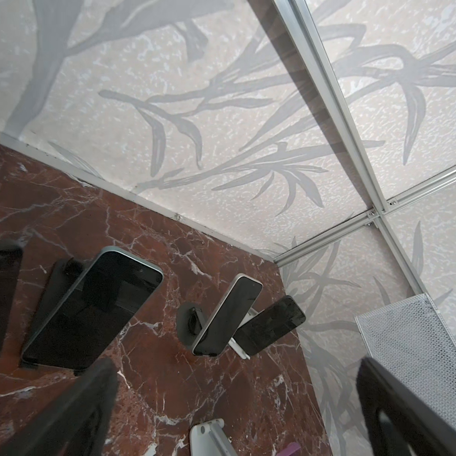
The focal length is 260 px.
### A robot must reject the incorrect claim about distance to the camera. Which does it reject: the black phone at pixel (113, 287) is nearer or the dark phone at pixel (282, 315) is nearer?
The dark phone is nearer

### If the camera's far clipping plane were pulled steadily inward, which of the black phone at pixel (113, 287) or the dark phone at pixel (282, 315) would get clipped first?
The dark phone

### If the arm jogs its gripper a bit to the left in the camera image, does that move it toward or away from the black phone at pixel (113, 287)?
Toward

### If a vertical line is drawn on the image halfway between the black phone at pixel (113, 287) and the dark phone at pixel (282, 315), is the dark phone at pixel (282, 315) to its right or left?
Right

